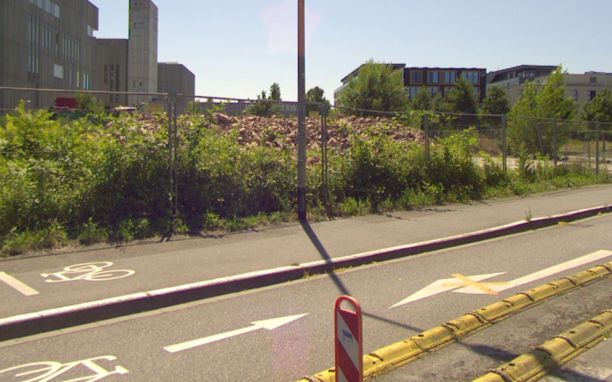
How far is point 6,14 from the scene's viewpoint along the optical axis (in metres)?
64.1

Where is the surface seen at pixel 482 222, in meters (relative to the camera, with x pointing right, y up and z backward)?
(3.05, -0.51, -10.55)

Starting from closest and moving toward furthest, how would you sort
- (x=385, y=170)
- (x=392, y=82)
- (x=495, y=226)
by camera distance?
(x=495, y=226)
(x=385, y=170)
(x=392, y=82)

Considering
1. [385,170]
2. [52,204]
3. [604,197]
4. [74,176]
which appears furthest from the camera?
[604,197]

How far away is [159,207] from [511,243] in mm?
5331

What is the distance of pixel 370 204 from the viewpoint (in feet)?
37.5

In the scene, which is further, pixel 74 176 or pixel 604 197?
pixel 604 197

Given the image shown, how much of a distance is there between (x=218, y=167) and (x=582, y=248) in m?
5.53

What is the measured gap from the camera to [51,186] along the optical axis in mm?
7521

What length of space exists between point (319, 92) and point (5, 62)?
122 feet

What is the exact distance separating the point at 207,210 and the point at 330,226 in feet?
6.57

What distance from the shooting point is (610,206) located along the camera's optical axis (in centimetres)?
1393

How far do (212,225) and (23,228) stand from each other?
2.72 m

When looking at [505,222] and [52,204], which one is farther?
[505,222]

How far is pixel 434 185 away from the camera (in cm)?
1302

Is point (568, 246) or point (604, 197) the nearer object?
point (568, 246)

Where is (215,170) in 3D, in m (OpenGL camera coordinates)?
(-1.49, 0.32, -9.38)

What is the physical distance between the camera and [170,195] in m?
8.69

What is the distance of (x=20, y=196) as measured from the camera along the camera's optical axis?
7315mm

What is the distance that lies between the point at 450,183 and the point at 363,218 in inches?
173

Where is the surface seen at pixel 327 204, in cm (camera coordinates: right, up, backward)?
(39, -22, -1080)

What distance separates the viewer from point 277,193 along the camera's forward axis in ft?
33.1

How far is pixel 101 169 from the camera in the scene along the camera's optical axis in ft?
28.4
